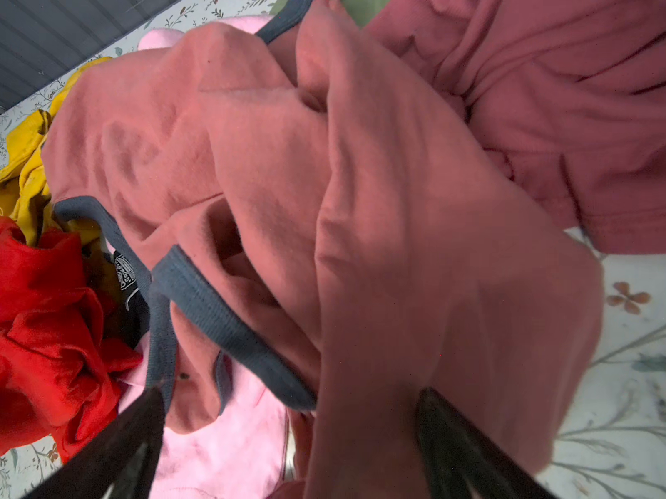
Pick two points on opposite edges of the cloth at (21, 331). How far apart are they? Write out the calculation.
Actual size ≈ 13.4 cm
Opposite edges: (6, 450), (32, 247)
Size in the image = √((32 - 6)² + (450 - 247)²) = 205 px
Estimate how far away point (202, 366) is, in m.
0.165
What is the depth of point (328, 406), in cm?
8.4
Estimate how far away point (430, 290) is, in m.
0.113
